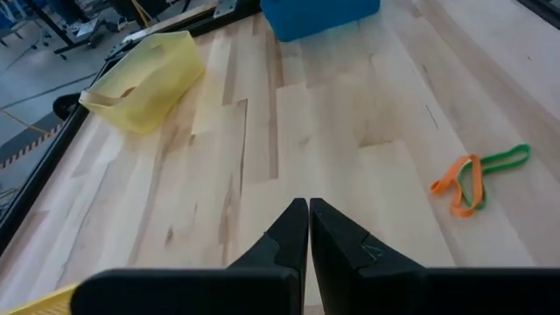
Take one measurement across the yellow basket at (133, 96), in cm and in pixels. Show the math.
Actual size: about 18.8 cm
Edge pixels: (107, 120), (194, 45)
Apparent size = sqrt((194 - 107)^2 + (120 - 45)^2) = 115 px
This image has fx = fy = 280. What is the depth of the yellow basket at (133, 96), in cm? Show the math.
Depth = focal length * actual size / apparent size = 280 * 18.8 / 115 = 45.8 cm
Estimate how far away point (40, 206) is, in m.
0.426
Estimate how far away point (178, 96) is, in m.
0.478
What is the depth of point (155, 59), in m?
0.541
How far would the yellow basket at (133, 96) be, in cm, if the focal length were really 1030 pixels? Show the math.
Depth = focal length * actual size / apparent size = 1030 * 18.8 / 115 = 168.4 cm
